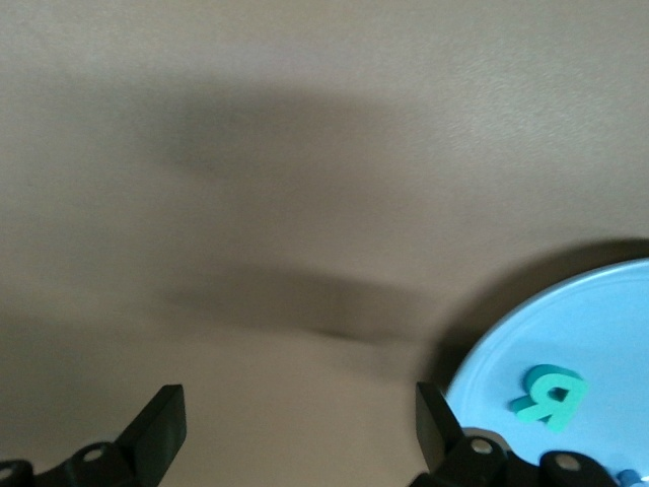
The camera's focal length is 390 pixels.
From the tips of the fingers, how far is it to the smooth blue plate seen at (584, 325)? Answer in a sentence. The Euclidean distance from the gripper fingertips to the smooth blue plate seen at (584, 325) is 14.2 cm.
